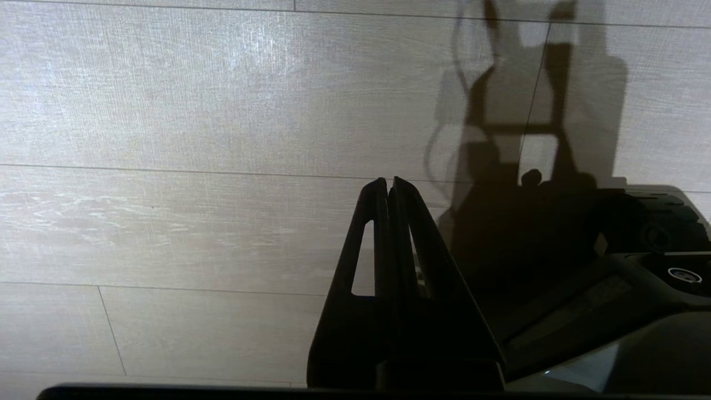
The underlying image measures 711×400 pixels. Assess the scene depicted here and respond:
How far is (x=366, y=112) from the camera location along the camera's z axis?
0.446 m

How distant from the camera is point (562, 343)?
0.301m

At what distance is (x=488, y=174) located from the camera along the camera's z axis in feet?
1.555

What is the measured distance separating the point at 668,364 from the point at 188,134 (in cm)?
53.9

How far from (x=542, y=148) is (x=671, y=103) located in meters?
0.153

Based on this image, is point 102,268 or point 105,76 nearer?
point 105,76

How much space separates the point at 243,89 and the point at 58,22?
8.52 inches

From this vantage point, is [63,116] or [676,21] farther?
[63,116]

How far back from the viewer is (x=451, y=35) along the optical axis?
0.408m

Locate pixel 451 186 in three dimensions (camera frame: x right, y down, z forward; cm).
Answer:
(12.8, -2.2, 48.3)

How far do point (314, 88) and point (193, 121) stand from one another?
0.159 meters

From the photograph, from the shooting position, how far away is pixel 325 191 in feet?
1.603

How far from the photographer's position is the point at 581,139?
451 millimetres

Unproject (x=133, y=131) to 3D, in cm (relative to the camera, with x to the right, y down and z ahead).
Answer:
(-28.4, -9.1, 46.2)

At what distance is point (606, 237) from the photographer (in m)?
0.454

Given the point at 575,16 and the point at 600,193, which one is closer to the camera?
the point at 575,16

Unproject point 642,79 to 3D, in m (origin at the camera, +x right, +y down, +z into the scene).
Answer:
(0.337, -0.145, 0.420)

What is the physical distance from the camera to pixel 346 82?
43.2cm

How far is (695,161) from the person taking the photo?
458 mm

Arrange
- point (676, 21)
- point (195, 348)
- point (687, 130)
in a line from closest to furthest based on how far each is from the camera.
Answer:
point (676, 21), point (687, 130), point (195, 348)

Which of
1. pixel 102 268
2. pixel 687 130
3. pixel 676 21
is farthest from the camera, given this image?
pixel 102 268

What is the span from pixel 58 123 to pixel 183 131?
16.2cm

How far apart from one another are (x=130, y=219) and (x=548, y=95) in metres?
0.580
